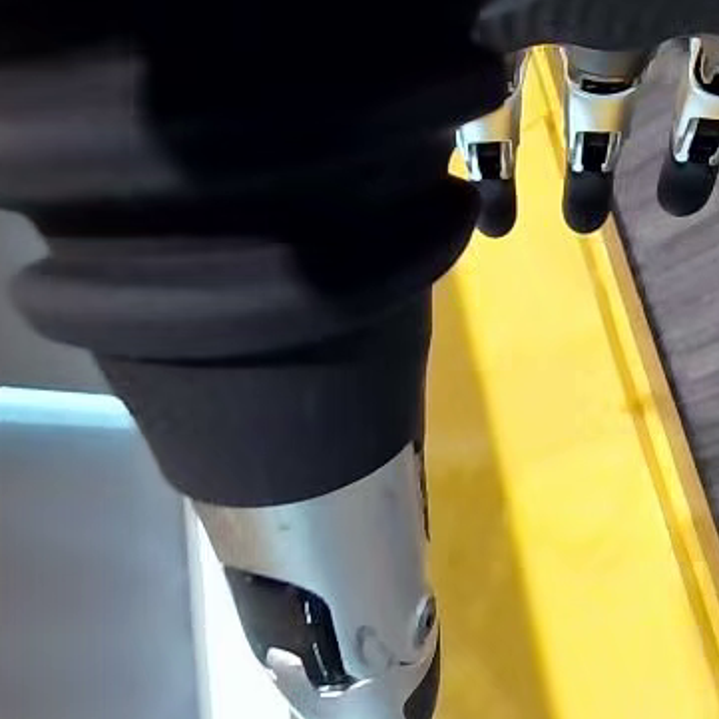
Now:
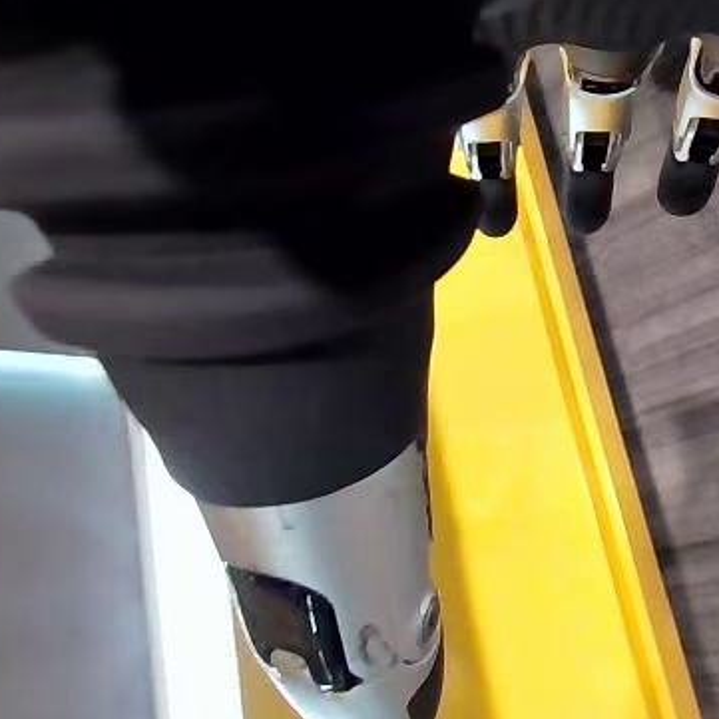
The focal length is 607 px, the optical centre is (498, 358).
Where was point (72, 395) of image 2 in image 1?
[119, 434]
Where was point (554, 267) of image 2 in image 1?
[620, 296]
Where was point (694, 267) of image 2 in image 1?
out of view
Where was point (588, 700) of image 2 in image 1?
out of view
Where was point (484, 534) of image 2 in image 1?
[553, 574]
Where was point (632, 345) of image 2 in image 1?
[693, 373]
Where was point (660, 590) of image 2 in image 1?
out of view
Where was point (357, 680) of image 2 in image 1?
on the gripper
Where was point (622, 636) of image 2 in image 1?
[709, 687]
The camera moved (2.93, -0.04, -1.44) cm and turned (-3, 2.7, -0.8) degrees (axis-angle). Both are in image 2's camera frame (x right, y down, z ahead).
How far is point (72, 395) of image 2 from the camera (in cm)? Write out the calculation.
Match in image 1: (119, 434)
Lens distortion: small
Without the rotation = (119, 434) rotated by (3, -2.7, 0.8) degrees = (79, 398)
Disparity in x = 79 − 72 = 7 px, too small to triangulate
Depth ≈ 89.9 cm
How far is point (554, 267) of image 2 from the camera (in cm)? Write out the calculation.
Match in image 1: (620, 296)
Lens distortion: small
Without the rotation = (620, 296) rotated by (3, -2.7, 0.8) degrees = (592, 266)
Disparity in x = 592 − 554 = 38 px
Pixels from centre = 592 − 498 = 94 px
Depth = (focal length × move right − pixels from centre × move ahead) / disparity = (607 × 2.93 − 94 × (-1.44)) / 38 = (1778.51 − (-135.36)) / 38 = 1913.87 / 38 = 50.4 cm
